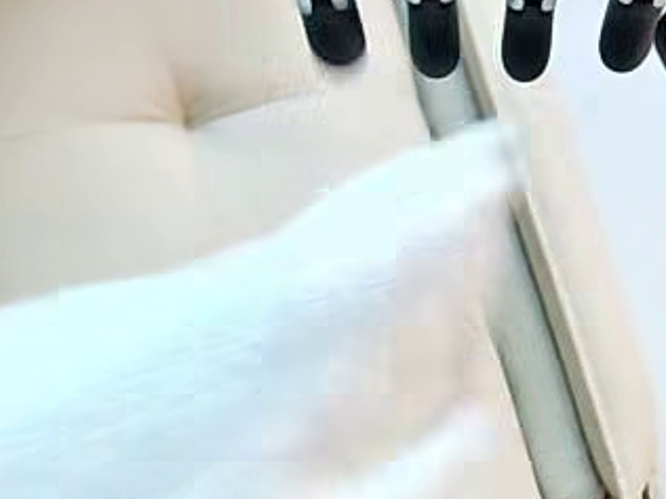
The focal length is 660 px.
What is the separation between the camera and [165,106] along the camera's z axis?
56.4 centimetres

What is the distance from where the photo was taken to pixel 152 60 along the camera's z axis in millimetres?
572

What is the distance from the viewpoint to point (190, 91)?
1.862 ft

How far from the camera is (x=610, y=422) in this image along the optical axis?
56.4 cm

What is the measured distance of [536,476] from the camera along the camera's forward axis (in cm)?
58.8

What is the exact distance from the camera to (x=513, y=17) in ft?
0.59
